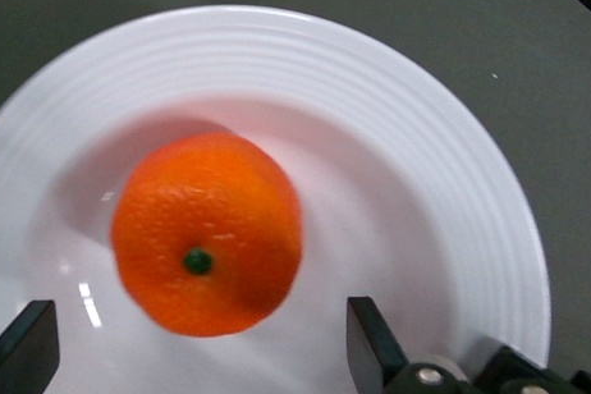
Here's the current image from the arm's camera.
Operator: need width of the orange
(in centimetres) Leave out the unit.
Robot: 7
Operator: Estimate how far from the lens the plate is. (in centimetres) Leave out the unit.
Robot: 18
